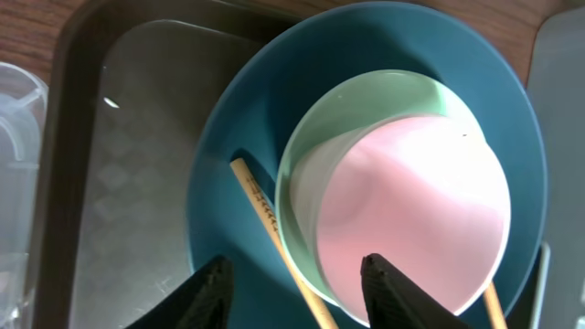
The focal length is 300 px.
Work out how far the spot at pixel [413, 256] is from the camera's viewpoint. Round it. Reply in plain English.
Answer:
0.14 metres, roughly.
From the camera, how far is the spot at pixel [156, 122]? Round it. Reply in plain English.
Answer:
0.16 metres, roughly.
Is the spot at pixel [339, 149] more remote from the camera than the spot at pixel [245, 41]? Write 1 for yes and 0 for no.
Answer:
0
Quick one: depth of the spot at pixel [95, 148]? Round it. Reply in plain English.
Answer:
0.15 metres, roughly.
